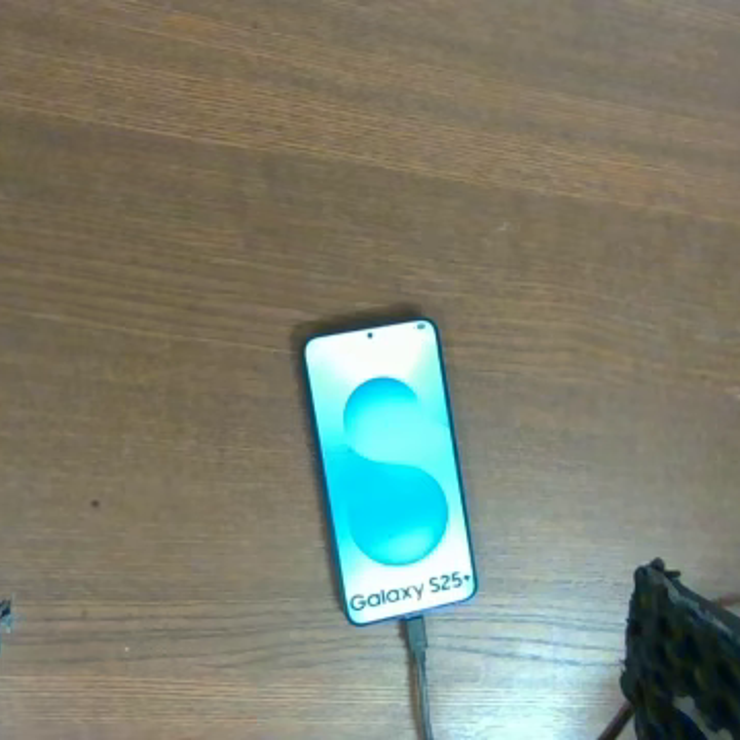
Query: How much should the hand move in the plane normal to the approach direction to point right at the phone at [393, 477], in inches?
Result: Right 1.5 inches, down 5.4 inches.
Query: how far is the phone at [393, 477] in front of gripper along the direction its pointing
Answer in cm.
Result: 22.8 centimeters.
